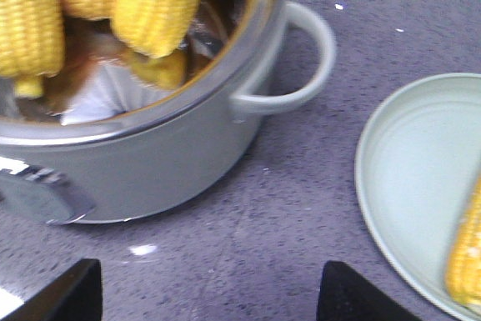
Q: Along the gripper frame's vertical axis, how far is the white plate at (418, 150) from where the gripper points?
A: Down: 2.2 centimeters.
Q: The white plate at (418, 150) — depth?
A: Approx. 33.7 centimeters.
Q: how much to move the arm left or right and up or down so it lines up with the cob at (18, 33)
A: Left: 12.0 centimeters; up: 6.7 centimeters.
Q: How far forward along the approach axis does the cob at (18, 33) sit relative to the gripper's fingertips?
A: Approx. 17.4 centimeters.
